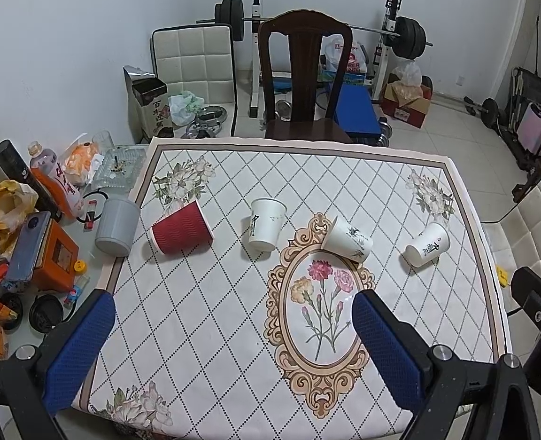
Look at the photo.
<question>Which of the red cup at (181, 228) and pixel (145, 175) is the camera farther from?</question>
<answer>That's pixel (145, 175).</answer>
<question>In three-dimensional space, how far apart are the red cup at (181, 228) and the dark wooden chair at (304, 75)? Report lengths in centimeters. No need to be exact.</question>
<answer>Straight line: 100 centimeters.</answer>
<question>What's the z-distance of the grey cup at (117, 226) from the camera? Report lengths in centimeters. No need to be exact.</question>
<answer>Estimated at 52 centimeters.</answer>
<question>In three-dimensional space, how far apart are pixel (307, 276) and the patterned tablecloth at (210, 310)? Report lengths in centimeters. No need to be exact.</question>
<answer>About 20 centimeters, straight-line.</answer>
<question>What's the depth of the white cup at (265, 224) in this frame? Report lengths in centimeters. No need to be exact.</question>
<answer>Somewhere near 55 centimeters.</answer>
<question>If you measured from the camera, would the patterned tablecloth at (210, 310) or the dark wooden chair at (304, 75) be closer?</question>
<answer>I'd say the patterned tablecloth.</answer>
<question>what is distance of pixel (312, 102) to the camera
Report lengths in centimeters. No need to be exact.</question>
<answer>Roughly 129 centimeters from the viewpoint.</answer>
<question>Taking 7 centimeters as the threshold, is pixel (362, 318) beyond it from the camera?</question>
<answer>yes</answer>
